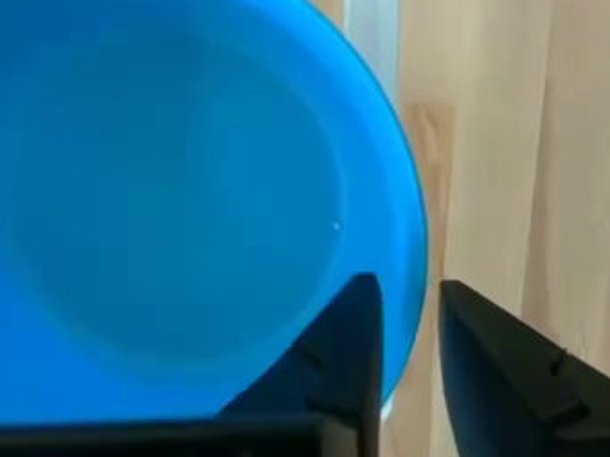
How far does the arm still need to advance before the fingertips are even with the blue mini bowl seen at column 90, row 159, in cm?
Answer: 3.6 centimeters
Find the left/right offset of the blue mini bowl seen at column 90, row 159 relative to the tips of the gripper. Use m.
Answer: Left by 0.074 meters
